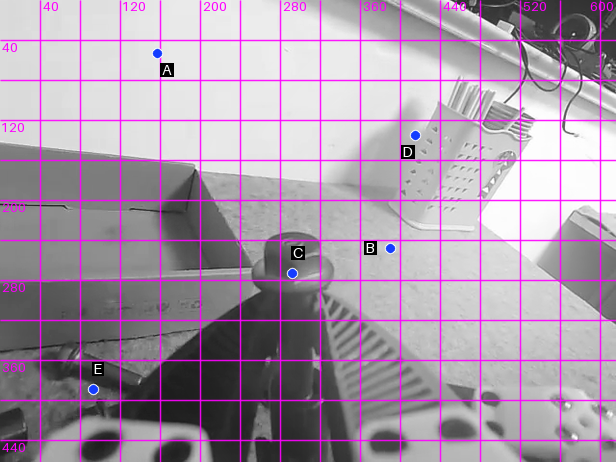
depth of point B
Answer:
approx. 51.4 centimetres
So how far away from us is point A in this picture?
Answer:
approx. 41.2 centimetres
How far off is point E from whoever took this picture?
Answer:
approx. 23.5 centimetres
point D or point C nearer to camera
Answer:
point C
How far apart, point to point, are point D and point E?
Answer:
approx. 55.0 centimetres
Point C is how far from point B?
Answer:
approx. 41.5 centimetres
